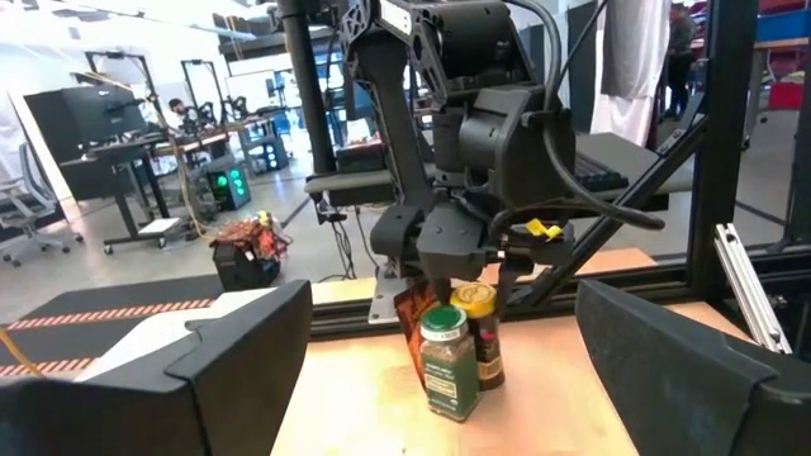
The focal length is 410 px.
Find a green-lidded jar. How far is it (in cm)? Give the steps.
Pixel: (449, 347)
Endpoints: (442, 305), (456, 420)
Span in the image = √((456 − 442)² + (420 − 305)²) = 116 px
Real span ≈ 11.3 cm
Depth = focal length × real span / span in the image = 410 × 11.3 / 116 = 39.9 cm
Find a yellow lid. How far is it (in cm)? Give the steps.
Pixel: (474, 295)
Endpoints: (450, 300), (494, 300)
Span in the image = 494 − 450 = 44 px
Real span ≈ 4.4 cm
Depth = focal length × real span / span in the image = 410 × 4.4 / 44 = 41.0 cm
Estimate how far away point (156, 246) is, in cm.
378.7
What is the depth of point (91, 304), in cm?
278.3
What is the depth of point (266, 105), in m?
5.114
